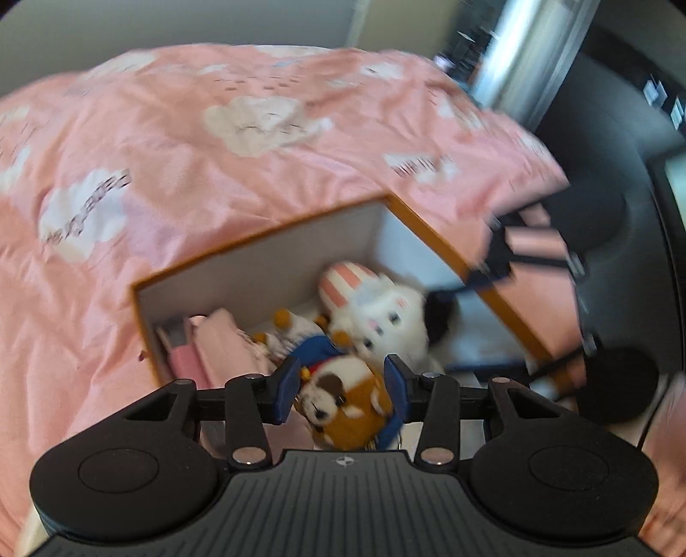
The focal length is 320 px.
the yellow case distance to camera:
no yellow case in view
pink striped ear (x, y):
column 344, row 284
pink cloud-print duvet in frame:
true
